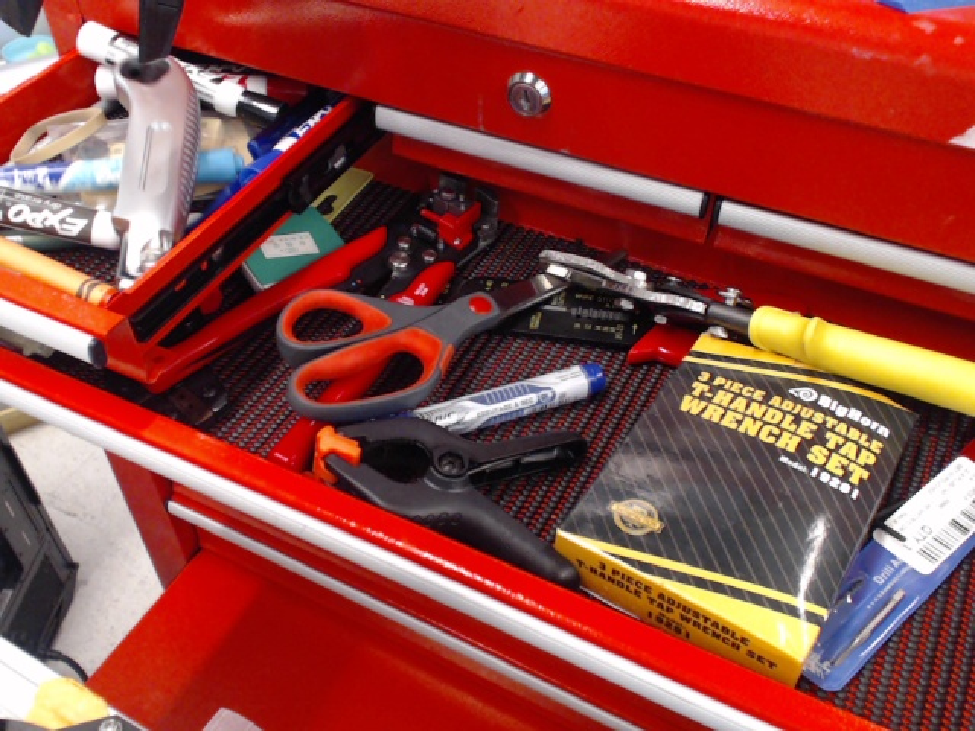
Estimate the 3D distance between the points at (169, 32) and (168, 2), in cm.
1.6
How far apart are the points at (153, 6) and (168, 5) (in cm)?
0.6
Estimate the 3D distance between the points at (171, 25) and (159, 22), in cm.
0.5
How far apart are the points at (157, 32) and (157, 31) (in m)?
0.001
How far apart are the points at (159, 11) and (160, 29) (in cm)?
0.9
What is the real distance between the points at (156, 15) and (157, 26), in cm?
0.5
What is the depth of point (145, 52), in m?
0.377
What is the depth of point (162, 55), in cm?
37.9
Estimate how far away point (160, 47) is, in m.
0.374
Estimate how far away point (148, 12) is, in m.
0.358
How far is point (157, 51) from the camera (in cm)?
37.6
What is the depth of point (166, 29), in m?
0.366
